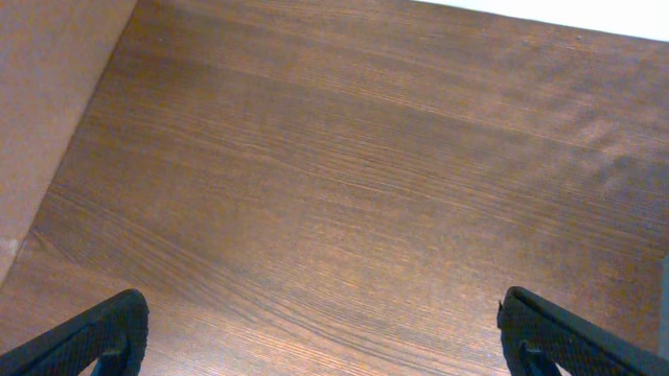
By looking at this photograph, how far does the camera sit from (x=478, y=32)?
412 millimetres

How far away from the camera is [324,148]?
0.40m

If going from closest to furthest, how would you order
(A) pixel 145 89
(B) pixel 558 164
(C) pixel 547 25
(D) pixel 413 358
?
(D) pixel 413 358 < (B) pixel 558 164 < (C) pixel 547 25 < (A) pixel 145 89

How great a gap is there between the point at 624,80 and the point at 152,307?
498 millimetres

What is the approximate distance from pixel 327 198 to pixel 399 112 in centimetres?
13.2

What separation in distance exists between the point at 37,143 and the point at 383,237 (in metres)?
0.42

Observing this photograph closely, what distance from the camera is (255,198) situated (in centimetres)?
38.9

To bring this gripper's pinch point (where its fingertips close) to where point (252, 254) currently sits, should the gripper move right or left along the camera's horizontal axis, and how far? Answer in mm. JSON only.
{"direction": "left", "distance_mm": 90}

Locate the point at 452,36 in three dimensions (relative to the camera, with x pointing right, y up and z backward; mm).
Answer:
(143, 188, -415)

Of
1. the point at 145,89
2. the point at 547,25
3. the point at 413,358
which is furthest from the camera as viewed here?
the point at 145,89

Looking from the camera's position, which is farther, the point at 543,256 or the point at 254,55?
the point at 254,55

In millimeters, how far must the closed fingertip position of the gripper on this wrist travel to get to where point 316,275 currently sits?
273

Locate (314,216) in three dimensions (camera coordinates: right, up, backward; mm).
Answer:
(-24, -31, -377)

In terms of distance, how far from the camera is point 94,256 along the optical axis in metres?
0.39

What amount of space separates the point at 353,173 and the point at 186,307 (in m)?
0.23

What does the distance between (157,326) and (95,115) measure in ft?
1.54

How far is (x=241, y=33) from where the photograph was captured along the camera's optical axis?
1.469ft

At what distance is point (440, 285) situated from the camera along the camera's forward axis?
34.5cm

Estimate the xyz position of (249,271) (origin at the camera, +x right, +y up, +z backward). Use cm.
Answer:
(-9.4, -9.0, -36.9)

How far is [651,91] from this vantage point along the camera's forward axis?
14.66 inches

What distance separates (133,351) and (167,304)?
340 mm

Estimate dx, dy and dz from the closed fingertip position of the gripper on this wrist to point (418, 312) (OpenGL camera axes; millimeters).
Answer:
(85, -92, -246)

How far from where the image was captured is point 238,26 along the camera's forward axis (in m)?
0.45

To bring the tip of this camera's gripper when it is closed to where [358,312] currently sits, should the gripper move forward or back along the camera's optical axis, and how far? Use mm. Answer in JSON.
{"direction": "forward", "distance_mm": 252}

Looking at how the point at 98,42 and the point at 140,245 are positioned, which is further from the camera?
the point at 98,42

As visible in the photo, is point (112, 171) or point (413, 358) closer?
point (413, 358)

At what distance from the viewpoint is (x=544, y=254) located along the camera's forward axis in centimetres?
34.3
